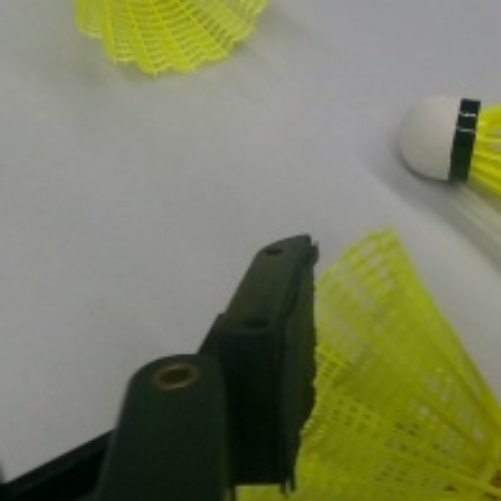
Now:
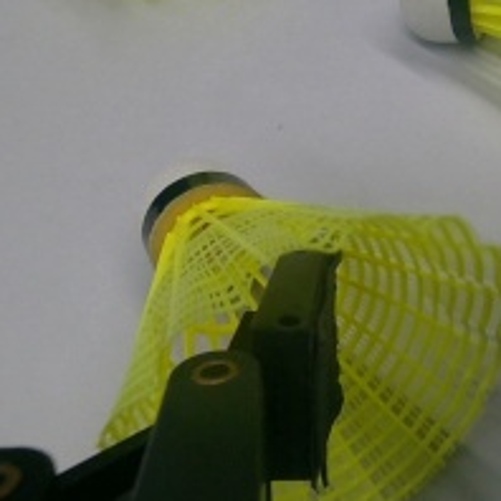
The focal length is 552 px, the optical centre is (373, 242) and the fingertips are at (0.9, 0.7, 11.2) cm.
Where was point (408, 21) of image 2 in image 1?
[405, 154]
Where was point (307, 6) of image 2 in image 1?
[301, 112]
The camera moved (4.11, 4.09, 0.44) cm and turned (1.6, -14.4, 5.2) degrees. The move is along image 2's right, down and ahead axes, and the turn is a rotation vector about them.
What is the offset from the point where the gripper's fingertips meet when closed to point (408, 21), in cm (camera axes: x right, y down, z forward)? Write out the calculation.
Same point in image 1: (405, 154)
Lens distortion: small
With the camera's turn undone = (405, 154) rotated by (-1.6, 14.4, -5.2) degrees = (541, 157)
Shift in y = 157 - 21 = 136 px
Pixels from centre = 157 - 242 = -85 px
Depth = (focal length · move down - pixels from centre · move ahead) / shift = (552 · 4.09 - (-85) · 0.44) / 136 = (2257.68 - (-37.4)) / 136 = 2295.08 / 136 = 16.9 cm
Right of the camera = (x - centre x) · depth / focal length = (408 - 373) · 16.9 / 552 = 1.1 cm
Down from the camera = (y - centre y) · depth / focal length = (21 - 242) · 16.9 / 552 = -6.8 cm
From the fingertips = (right, down, depth) - fingertips = (1.1, -6.8, 16.9) - (0.9, 0.7, 11.2) = (0.2, -7.5, 5.7) cm
Between the fingers? no
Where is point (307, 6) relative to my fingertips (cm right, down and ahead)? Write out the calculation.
Same point in image 1: (301, 112)
Lens distortion: small
With the camera's turn undone = (301, 112) rotated by (-1.6, 14.4, -5.2) degrees = (430, 129)
Shift in x = 430 - 307 = 123 px
Pixels from centre = 430 - 373 = 57 px
Depth = (focal length · move right - pixels from centre · move ahead) / shift = (552 · 4.11 - 57 · 0.44) / 123 = (2268.72 - 25.08) / 123 = 2243.64 / 123 = 18.2 cm
Right of the camera = (x - centre x) · depth / focal length = (307 - 373) · 18.2 / 552 = -2.2 cm
Down from the camera = (y - centre y) · depth / focal length = (6 - 242) · 18.2 / 552 = -7.8 cm
From the fingertips = (right, down, depth) - fingertips = (-2.2, -7.8, 18.2) - (0.9, 0.7, 11.2) = (-3.1, -8.5, 7.0) cm
Between the fingers? no
